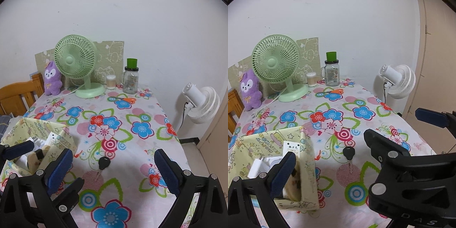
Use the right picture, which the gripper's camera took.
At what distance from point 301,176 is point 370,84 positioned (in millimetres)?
872

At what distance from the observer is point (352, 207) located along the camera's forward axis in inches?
6.18

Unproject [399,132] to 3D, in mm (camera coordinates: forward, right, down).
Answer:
(315, 191, 56)

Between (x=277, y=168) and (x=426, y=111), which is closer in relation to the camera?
(x=277, y=168)

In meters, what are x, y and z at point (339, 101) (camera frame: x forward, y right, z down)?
(0.451, -0.010, -0.051)

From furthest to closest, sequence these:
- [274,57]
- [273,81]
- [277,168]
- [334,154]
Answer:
[273,81] > [274,57] > [334,154] > [277,168]

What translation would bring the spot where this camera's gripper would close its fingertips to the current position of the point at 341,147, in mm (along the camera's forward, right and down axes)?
(153, 6, 43)

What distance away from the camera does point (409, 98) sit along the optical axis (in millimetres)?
1163

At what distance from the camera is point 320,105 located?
1.425ft

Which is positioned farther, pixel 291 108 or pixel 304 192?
pixel 291 108

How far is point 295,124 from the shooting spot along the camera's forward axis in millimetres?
347

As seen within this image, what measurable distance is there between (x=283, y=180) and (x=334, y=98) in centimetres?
41.8

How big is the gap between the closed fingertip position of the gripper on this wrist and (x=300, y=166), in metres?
0.067

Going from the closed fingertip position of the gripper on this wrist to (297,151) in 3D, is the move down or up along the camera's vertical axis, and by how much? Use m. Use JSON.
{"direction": "down", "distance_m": 0.031}

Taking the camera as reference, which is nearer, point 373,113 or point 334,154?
point 334,154

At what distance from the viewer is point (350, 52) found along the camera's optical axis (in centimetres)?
63.7

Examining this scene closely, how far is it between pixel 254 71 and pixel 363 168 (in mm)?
537

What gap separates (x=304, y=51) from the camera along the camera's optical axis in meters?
0.519

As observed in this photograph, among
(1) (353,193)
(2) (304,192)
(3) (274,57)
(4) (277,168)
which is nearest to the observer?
(4) (277,168)

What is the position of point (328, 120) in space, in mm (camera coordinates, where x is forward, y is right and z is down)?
(365, -44, 21)

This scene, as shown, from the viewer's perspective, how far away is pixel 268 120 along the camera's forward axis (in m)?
0.373

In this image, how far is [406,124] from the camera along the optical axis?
342mm

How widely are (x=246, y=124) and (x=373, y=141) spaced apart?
1.751 ft

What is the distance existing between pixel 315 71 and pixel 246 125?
0.496 metres

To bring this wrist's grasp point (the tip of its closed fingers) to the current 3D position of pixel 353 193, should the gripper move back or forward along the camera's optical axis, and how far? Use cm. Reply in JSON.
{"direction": "forward", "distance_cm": 5.6}

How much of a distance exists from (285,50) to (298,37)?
24.2 centimetres

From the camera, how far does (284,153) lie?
0.604 ft
